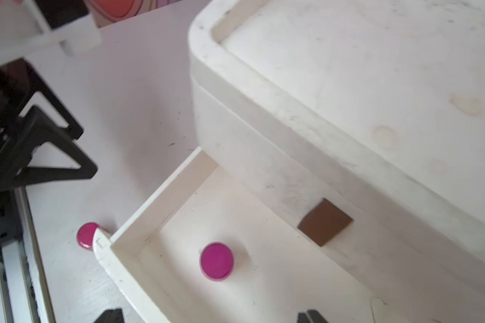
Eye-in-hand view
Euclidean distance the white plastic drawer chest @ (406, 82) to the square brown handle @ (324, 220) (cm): 10
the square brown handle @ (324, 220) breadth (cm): 2
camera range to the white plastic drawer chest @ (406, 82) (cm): 15
